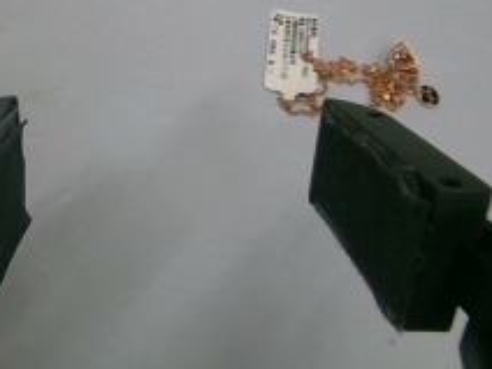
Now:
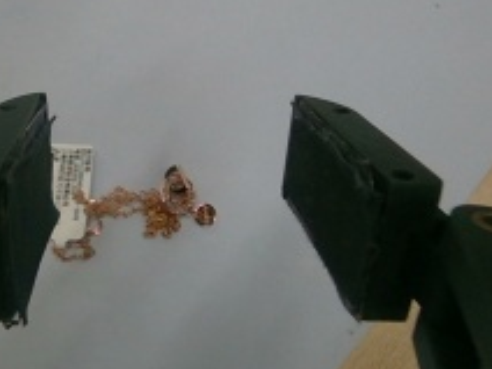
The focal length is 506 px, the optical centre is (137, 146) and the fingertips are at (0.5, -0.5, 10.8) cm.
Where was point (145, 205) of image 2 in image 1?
[368, 77]
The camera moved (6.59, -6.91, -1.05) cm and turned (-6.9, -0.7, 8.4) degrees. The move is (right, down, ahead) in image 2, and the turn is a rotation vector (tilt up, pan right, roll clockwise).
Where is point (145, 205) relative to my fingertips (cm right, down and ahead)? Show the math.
Match in image 1: (368, 77)
Lens distortion: small
With the camera's turn undone = (368, 77) rotated by (6.9, 0.7, -8.4) degrees = (365, -22)
Parallax in y = -22 - 205 = -227 px
Pixels from centre = -22 - 146 = -168 px
Depth = (focal length * move down - pixels from centre * move ahead) / parallax = (506 * (-6.91) - (-168) * (-1.05)) / (-227) = (-3496.46 - 176.4) / (-227) = -3672.86 / (-227) = 16.2 cm
Right of the camera = (x - centre x) * depth / focal length = (145 - 137) * 16.2 / 506 = 0.3 cm
Down from the camera = (y - centre y) * depth / focal length = (205 - 146) * 16.2 / 506 = 1.9 cm
From the fingertips = (right, down, depth) - fingertips = (0.3, 1.9, 16.2) - (0.5, -0.5, 10.8) = (-0.2, 2.4, 5.4) cm
Between the fingers? no
